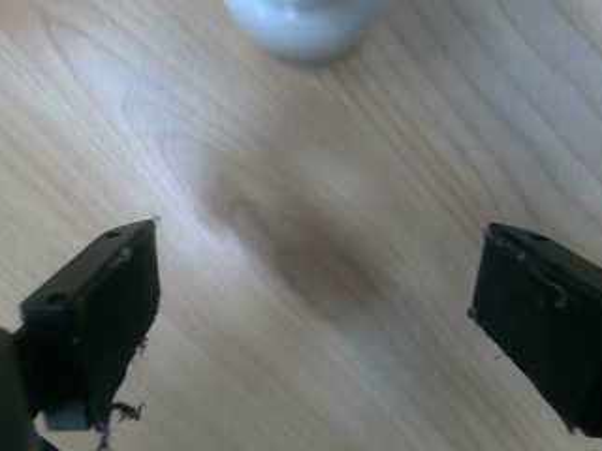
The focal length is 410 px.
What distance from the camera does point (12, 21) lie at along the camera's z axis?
11.2 cm

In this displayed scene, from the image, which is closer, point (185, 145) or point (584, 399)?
point (584, 399)

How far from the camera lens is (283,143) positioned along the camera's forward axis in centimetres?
12.1

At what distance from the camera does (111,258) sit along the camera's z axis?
74 millimetres

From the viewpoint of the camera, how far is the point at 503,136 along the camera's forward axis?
12.0 centimetres

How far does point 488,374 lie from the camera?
0.467 feet

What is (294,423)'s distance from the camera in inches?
5.90

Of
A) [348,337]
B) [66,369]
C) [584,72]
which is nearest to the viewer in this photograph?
[66,369]

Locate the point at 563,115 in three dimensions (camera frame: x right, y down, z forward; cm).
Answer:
(7.3, -3.1, 11.8)

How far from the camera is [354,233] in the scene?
0.129 m

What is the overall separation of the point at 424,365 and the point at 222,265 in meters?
0.076

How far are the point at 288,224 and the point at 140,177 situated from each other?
1.91 inches

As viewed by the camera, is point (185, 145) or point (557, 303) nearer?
point (557, 303)

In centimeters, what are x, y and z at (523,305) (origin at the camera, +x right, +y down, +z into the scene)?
(4.3, 1.6, 8.2)

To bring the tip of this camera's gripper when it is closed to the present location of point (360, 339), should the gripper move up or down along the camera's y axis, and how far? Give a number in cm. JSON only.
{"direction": "down", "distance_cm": 3.2}

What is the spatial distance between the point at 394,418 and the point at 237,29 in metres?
0.138

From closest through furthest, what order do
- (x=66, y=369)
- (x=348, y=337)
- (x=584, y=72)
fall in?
(x=66, y=369), (x=584, y=72), (x=348, y=337)

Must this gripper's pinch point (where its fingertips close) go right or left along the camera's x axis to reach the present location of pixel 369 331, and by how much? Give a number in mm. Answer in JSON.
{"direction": "right", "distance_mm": 21}

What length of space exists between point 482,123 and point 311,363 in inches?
3.69

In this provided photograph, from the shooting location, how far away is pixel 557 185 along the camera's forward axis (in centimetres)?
12.4

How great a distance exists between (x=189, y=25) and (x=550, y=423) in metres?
0.176

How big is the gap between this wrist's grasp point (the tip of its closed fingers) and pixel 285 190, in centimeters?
2.2

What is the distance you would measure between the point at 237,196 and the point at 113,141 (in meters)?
0.041

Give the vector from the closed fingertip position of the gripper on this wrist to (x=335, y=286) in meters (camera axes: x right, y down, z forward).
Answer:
(0.009, 0.013, 0.021)

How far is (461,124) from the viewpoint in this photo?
11.9 centimetres

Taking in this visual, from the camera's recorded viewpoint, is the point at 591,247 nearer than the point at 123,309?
No

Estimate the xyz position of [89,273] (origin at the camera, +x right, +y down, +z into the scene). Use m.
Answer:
(-0.036, 0.008, 0.068)
